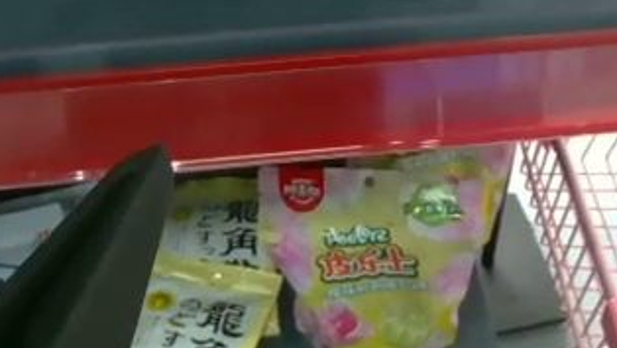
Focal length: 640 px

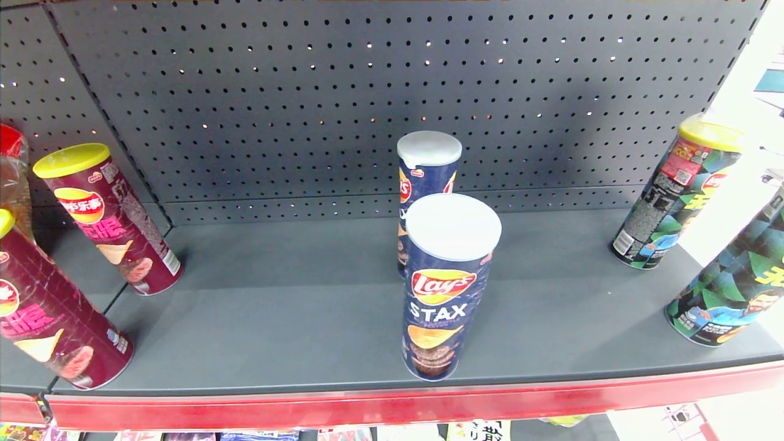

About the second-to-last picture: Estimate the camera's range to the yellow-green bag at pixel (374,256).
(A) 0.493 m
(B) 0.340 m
A
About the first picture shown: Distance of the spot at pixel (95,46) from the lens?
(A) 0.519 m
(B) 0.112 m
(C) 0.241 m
C
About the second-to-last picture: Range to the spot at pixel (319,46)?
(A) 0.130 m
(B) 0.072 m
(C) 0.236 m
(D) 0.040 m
C
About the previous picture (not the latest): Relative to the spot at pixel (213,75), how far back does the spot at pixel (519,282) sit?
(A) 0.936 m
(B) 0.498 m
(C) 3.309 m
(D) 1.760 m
A
